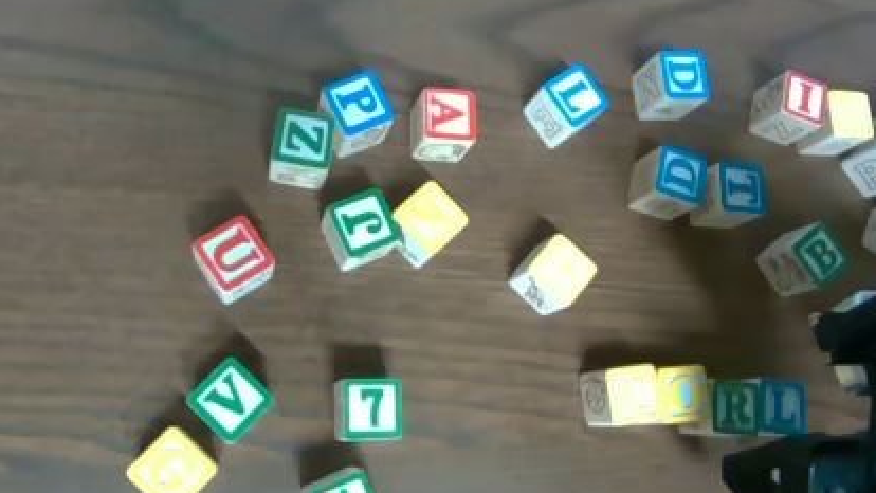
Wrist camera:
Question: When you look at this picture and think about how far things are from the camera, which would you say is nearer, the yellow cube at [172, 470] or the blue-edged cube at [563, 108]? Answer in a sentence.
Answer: That would be the yellow cube.

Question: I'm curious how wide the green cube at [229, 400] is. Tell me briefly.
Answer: Around 3.0cm across.

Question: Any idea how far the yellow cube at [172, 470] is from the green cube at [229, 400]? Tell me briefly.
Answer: Somewhere around 4.1cm.

